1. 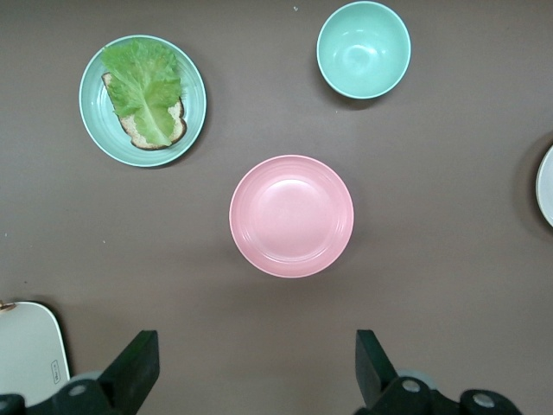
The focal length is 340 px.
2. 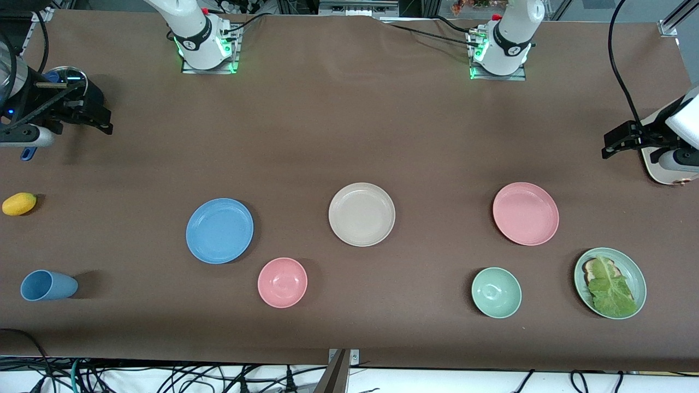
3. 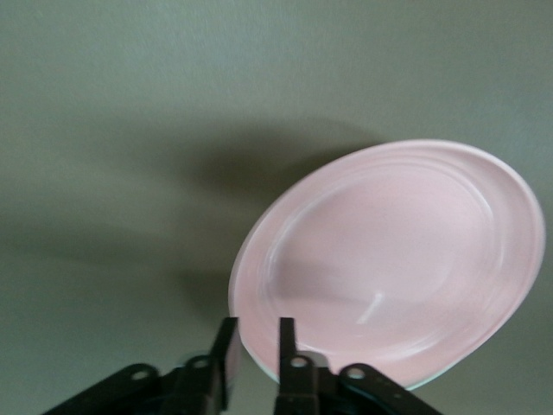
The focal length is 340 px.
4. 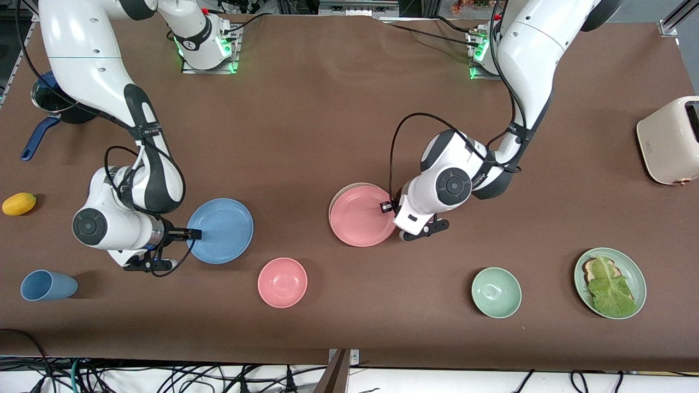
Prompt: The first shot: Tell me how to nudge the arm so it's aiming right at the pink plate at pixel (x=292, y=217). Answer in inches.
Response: Slide 1.2 in to the right and 0.7 in up.

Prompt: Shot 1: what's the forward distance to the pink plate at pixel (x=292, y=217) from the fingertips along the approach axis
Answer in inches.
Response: 15.5 in along the approach axis.

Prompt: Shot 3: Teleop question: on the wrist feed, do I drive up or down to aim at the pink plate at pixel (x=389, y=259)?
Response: Up, as the camera sees it.

